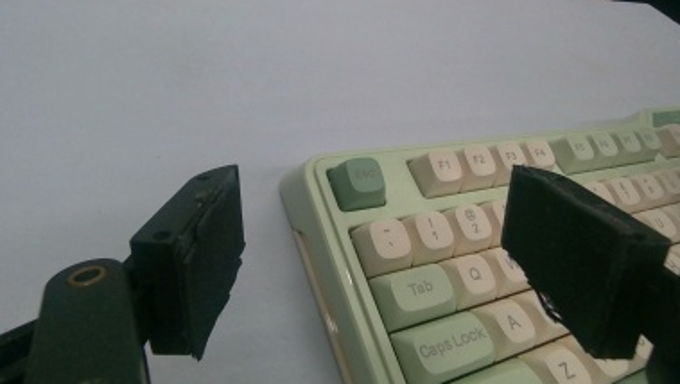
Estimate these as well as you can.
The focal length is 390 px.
In this picture, how far from the camera is the surface at column 485, row 187? Answer in m. Answer in JSON. -> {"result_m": 0.174}
Could you figure out which of the surface at column 106, row 243 and the surface at column 531, row 176 is farther away? Answer in JSON. -> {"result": "surface at column 106, row 243"}
From where the camera sits, does the surface at column 226, row 327 lie nearer than the surface at column 244, row 27? Answer in JSON. -> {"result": true}
Which is at less depth: the surface at column 531, row 117 or the surface at column 375, row 320? Answer in JSON. -> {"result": "surface at column 375, row 320"}
How far is the surface at column 531, row 117 to the surface at column 531, row 176? Answer in m. Answer in JSON. -> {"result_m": 0.211}
Measure the straight-line distance from the surface at column 106, row 243 to the surface at column 244, row 27. Answer in m. Answer in JSON. -> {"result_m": 0.172}
Distance, the surface at column 226, row 327 to the surface at column 375, row 320? Answer in m. Answer in JSON. -> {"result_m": 0.054}
